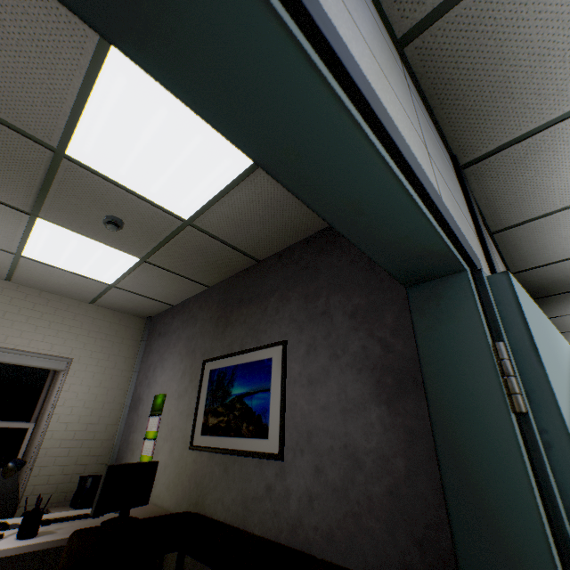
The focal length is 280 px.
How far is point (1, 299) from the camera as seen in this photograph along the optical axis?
3.78 m

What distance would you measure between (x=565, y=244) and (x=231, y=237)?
10.8 ft

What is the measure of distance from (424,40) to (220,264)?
8.51 feet

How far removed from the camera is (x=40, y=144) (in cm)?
197

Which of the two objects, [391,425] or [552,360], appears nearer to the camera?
[552,360]

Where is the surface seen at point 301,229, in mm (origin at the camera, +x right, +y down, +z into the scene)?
(156, -527, 2699)

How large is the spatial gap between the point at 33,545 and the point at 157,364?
2314 millimetres

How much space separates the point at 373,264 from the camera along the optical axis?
214cm

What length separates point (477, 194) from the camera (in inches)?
88.6

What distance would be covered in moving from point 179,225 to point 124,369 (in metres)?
3.13

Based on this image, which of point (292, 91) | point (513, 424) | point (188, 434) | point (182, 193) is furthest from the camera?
point (188, 434)

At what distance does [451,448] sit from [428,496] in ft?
2.98

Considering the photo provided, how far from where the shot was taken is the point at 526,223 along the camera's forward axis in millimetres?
2539

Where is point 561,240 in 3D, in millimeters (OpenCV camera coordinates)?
(2646, -430, 2727)

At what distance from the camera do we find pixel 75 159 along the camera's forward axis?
2086 millimetres

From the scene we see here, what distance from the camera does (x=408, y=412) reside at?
1.62 m

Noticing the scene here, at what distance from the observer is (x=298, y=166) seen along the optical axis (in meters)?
0.58

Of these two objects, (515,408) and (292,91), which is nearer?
(292,91)

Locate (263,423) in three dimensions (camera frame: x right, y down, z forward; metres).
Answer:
(-0.18, 1.13, 2.33)

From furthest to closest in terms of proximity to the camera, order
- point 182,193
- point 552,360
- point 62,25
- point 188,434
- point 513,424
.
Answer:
point 188,434
point 182,193
point 62,25
point 552,360
point 513,424

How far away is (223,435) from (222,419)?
136 millimetres

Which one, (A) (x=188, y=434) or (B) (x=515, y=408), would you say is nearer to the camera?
(B) (x=515, y=408)

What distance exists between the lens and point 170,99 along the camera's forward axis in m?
1.67
